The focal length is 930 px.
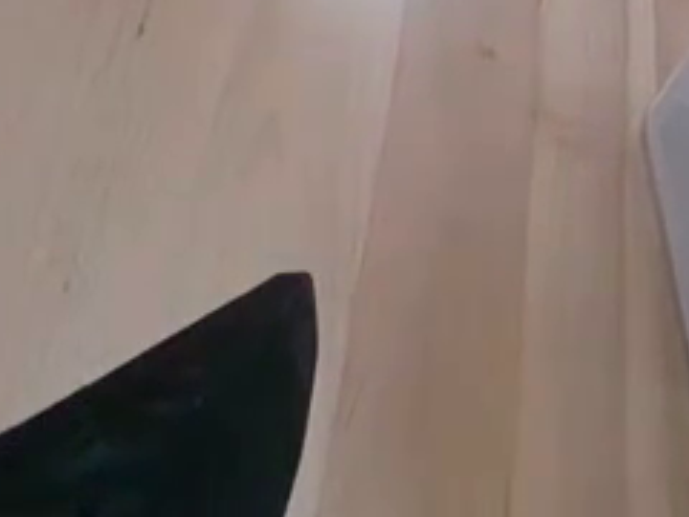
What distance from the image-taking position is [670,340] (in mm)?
271

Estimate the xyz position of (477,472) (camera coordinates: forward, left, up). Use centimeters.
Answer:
(23.9, -3.4, -5.3)

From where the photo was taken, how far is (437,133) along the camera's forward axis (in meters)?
0.28

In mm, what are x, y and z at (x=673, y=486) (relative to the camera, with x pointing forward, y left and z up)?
(251, -89, -62)

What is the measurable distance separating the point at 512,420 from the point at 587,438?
0.072ft

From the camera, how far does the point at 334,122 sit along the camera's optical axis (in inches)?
10.82

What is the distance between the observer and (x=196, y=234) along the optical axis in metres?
0.25

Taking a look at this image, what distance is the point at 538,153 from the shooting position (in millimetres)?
289

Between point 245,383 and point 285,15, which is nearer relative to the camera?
point 245,383

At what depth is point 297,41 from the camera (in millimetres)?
284

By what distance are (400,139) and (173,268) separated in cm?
7.7

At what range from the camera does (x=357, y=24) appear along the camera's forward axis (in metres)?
0.29

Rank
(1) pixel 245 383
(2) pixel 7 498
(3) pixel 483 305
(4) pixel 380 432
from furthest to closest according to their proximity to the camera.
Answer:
1. (3) pixel 483 305
2. (4) pixel 380 432
3. (1) pixel 245 383
4. (2) pixel 7 498

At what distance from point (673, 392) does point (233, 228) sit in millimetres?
131

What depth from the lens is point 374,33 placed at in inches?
11.57

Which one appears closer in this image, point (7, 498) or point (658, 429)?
point (7, 498)

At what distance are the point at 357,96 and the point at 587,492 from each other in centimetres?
13.0

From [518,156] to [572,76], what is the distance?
0.144 feet

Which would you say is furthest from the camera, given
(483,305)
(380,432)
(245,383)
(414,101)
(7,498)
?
(414,101)

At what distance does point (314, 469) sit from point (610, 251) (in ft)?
0.37

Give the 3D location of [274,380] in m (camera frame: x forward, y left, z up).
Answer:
(0.097, 0.007, -0.012)

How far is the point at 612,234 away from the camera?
0.28 metres

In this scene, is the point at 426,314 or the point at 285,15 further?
the point at 285,15
